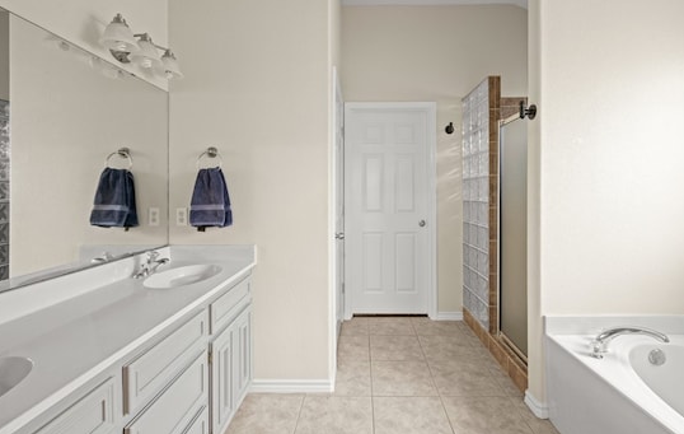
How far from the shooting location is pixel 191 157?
2.23 metres

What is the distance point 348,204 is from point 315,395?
1776 mm

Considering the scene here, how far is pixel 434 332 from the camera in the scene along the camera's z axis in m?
3.19

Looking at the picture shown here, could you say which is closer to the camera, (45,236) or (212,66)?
(45,236)

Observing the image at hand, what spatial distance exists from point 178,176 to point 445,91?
8.05ft

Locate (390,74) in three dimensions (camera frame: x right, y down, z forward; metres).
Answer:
(0.47, -1.35, 3.43)

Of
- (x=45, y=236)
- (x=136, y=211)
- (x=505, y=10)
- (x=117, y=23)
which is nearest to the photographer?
(x=45, y=236)

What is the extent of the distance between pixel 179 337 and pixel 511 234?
213 centimetres

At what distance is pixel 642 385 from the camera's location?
148 centimetres

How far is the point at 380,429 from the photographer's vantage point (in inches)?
75.3

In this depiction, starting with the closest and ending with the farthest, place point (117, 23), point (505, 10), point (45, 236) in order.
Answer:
point (45, 236) → point (117, 23) → point (505, 10)

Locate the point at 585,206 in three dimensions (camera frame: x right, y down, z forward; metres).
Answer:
(1.31, -0.06, 1.92)

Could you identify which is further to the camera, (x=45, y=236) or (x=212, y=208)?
(x=212, y=208)

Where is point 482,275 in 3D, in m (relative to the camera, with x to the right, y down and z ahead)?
(1.13, 0.47, 2.93)

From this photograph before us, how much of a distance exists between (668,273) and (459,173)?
69.6 inches

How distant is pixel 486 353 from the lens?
9.12ft

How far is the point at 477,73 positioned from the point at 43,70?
3192 mm

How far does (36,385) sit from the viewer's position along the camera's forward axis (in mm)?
851

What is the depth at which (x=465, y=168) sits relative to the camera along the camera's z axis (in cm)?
330

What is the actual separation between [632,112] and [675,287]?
3.20 ft

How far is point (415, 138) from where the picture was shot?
3.48 metres

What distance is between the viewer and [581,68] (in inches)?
74.8

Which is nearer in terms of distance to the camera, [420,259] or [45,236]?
[45,236]
